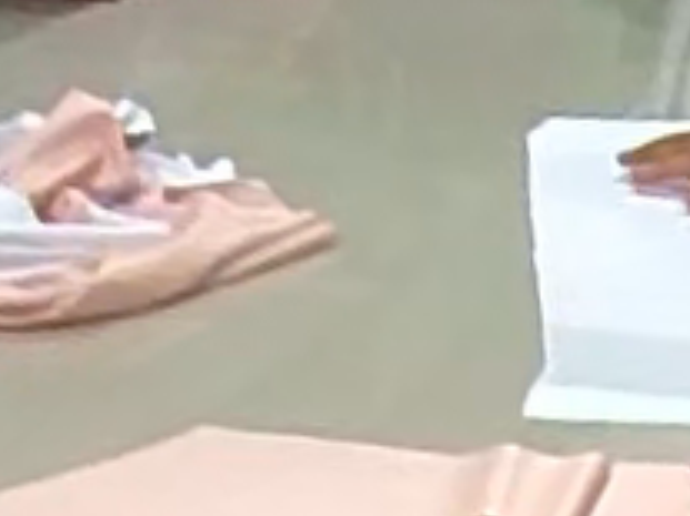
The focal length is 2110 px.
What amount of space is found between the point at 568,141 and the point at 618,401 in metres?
0.59

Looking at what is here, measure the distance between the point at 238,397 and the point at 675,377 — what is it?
0.39m

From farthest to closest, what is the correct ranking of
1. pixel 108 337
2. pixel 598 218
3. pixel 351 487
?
pixel 598 218 → pixel 108 337 → pixel 351 487

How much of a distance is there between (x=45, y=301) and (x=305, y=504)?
37.8cm

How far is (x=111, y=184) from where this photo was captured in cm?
158.3

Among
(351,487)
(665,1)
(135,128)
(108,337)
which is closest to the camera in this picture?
(351,487)

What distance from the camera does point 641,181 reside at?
1639 mm

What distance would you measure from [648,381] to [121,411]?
414 mm

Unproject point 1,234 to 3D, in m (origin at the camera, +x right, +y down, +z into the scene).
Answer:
(-0.228, -0.015, 1.437)

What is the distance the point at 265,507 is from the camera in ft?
3.46

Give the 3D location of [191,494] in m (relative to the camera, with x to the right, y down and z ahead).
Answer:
(-0.076, 0.118, 1.058)

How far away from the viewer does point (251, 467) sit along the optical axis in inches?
42.09

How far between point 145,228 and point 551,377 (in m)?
0.37

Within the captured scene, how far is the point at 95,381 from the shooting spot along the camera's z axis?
143.1 cm

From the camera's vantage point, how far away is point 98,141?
1621 mm

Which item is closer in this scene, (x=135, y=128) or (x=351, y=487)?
(x=351, y=487)

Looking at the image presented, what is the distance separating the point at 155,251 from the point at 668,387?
396mm

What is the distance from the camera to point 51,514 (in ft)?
3.46

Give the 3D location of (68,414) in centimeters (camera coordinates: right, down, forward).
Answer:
(-18.8, 10.7, 146.0)

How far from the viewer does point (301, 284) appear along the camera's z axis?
148.5cm

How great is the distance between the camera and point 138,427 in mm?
1481

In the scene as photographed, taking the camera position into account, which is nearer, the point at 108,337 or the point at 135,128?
the point at 108,337

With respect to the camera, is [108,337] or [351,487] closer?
[351,487]
